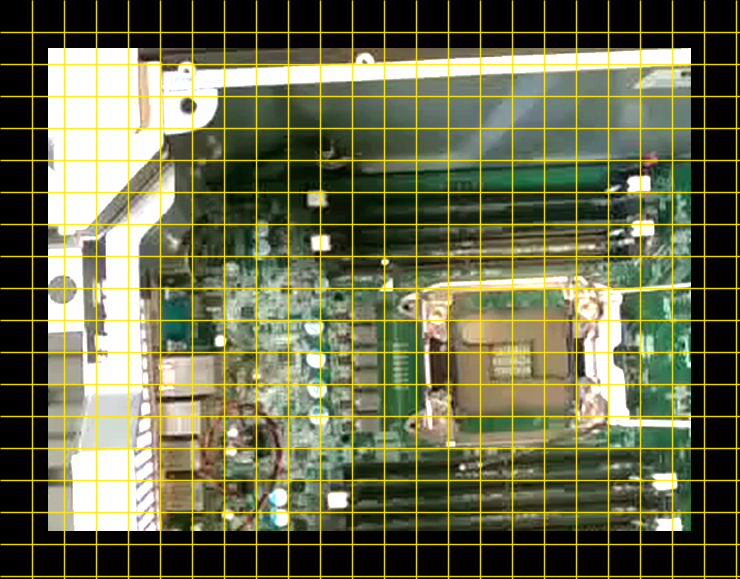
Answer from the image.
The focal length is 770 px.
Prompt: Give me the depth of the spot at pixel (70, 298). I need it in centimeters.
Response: Roughly 21.8 cm

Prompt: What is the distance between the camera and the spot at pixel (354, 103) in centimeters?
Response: Roughly 25.0 cm

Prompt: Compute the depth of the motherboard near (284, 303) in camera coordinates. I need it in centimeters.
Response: Roughly 36.1 cm

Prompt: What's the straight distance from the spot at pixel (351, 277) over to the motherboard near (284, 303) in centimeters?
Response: Roughly 3.4 cm

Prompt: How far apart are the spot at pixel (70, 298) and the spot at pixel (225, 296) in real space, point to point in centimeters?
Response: Roughly 14.2 cm

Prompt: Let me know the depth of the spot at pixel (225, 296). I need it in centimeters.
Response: Roughly 35.9 cm

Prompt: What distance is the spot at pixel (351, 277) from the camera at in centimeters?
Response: Roughly 36.5 cm

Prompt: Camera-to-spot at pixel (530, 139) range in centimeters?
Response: Roughly 33.3 cm

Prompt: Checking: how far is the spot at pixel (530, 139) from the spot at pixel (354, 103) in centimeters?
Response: Roughly 10.9 cm

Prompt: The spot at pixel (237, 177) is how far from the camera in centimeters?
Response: Roughly 35.1 cm

